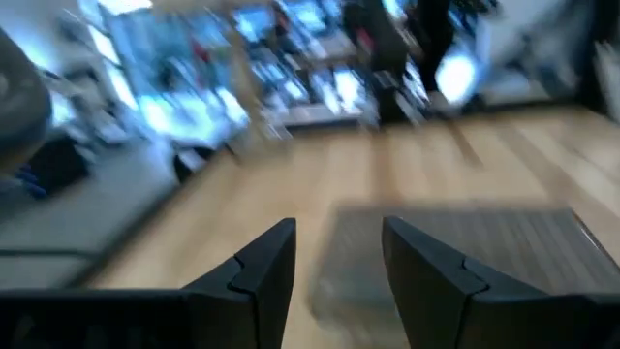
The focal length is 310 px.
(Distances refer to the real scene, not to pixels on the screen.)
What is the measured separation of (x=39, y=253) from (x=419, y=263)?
2687 mm

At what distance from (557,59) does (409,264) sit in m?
0.710

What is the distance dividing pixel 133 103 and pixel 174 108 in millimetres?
482

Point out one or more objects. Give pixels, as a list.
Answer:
- blurred lid [484, 246]

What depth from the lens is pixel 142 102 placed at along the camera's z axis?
377.0cm

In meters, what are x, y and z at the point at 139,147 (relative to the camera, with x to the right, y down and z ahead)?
(-2.098, -0.363, 3.782)

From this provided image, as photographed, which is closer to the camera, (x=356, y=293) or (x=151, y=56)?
(x=356, y=293)

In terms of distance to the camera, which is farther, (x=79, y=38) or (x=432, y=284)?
(x=79, y=38)

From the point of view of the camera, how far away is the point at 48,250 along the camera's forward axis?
2.024m

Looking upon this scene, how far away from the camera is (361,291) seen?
237 millimetres

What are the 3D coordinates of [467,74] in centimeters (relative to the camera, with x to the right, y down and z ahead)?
(33.1, -22.1, 66.4)

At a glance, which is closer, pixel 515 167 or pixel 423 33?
pixel 515 167

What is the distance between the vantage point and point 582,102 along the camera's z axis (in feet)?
1.937

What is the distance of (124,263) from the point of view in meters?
0.394

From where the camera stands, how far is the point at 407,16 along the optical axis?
653 millimetres

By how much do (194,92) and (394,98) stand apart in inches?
140.06

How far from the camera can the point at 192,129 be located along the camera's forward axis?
3.864m

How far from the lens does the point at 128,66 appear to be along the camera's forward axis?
3.638 metres
